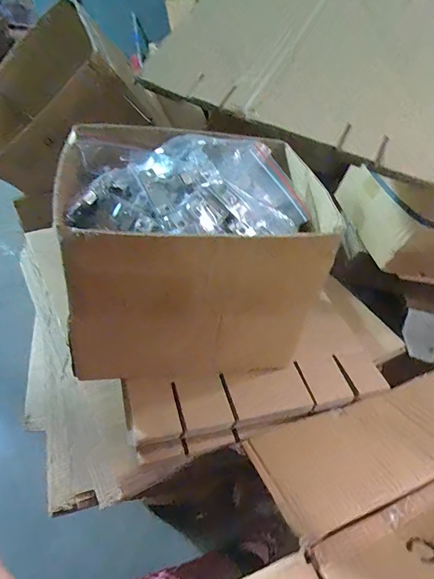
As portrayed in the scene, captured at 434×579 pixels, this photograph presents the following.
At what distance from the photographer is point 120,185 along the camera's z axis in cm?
48.1

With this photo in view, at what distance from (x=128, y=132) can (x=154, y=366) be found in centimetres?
32.3

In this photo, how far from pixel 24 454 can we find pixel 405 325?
115.2 centimetres

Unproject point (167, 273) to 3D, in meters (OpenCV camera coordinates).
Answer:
(-0.053, -0.018, 0.424)

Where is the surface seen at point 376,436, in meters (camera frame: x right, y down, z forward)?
(0.218, 0.201, 0.534)

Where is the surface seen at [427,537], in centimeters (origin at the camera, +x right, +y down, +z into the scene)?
(21.6, 25.5, 40.1)

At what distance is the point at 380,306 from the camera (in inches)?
35.47

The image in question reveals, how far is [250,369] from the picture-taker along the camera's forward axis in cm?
56.5

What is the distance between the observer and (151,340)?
1.652ft

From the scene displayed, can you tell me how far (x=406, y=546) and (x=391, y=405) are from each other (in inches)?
7.93

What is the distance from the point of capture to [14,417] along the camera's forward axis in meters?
1.252

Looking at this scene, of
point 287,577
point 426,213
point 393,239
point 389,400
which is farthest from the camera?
point 393,239

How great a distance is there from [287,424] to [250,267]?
24.9 centimetres

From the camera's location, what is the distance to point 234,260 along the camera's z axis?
42.4cm

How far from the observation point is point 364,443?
52.6cm

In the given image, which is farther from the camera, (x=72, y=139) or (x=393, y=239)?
(x=393, y=239)

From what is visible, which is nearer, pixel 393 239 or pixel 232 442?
pixel 232 442

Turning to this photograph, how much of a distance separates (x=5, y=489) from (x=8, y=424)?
7.41 inches

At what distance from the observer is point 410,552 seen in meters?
0.394

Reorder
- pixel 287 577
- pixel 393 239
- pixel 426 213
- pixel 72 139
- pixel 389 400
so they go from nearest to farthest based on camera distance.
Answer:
pixel 287 577
pixel 72 139
pixel 389 400
pixel 426 213
pixel 393 239

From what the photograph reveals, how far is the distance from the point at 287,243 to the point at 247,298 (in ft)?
0.302

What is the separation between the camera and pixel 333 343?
650mm

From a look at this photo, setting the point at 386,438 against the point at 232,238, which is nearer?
the point at 232,238
